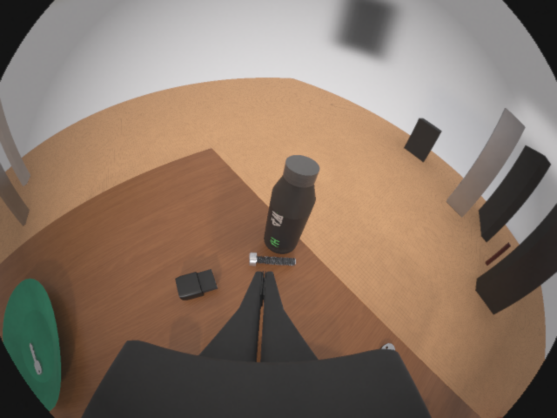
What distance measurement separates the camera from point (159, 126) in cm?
174.7

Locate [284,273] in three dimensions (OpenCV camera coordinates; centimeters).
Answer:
(0.7, 7.4, 21.2)

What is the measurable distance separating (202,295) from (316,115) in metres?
2.855

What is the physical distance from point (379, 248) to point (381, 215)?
32.6cm

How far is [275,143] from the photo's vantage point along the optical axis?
5.706 feet

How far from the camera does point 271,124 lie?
79.73 inches

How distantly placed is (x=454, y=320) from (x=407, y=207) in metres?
1.049

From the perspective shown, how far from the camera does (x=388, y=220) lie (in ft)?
4.191

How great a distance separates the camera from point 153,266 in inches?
7.27

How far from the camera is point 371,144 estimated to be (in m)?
2.183

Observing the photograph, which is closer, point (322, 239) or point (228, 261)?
point (228, 261)

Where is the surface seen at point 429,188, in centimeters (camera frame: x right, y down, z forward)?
(182.1, -24.7, 178.5)

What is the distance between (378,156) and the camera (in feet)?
6.536

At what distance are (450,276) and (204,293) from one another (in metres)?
1.695

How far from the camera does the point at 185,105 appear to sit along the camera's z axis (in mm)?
2239

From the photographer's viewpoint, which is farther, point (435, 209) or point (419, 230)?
point (435, 209)

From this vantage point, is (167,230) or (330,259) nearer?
(167,230)
